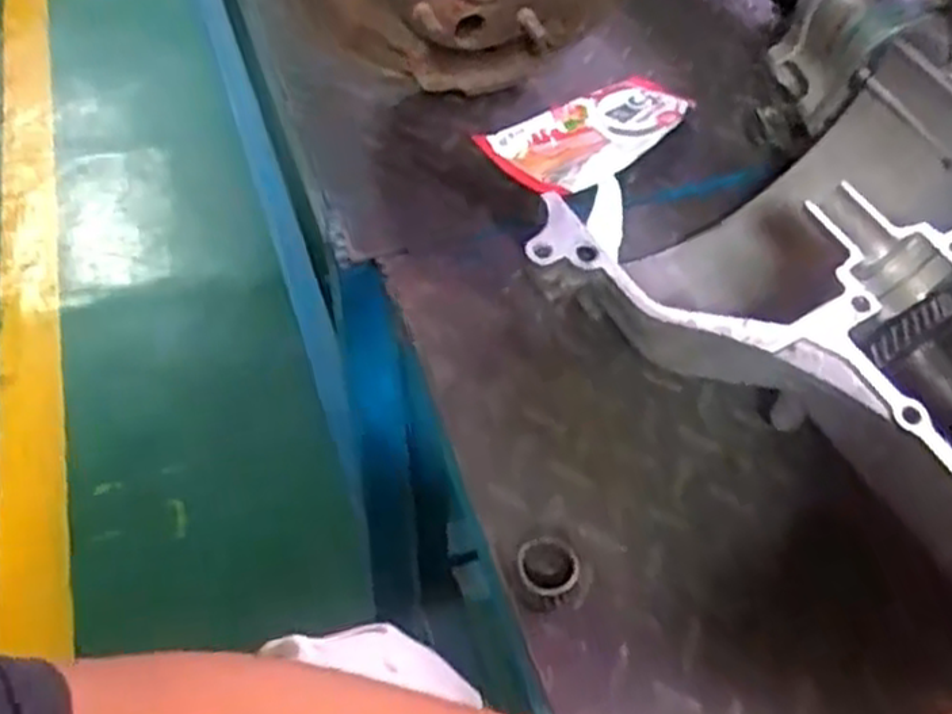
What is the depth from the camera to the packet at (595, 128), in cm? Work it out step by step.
Edge pixels: (502, 171), (690, 101)
Real size across the line of sight ≈ 15.2 cm
Size in pixels = √((690 − 502)² + (171 − 101)²) = 201 px
Focal length ≈ 940 px
Distance from the camera = focal length × real size ÷ size in pixels = 940 × 15.2 ÷ 201 = 71.1 cm
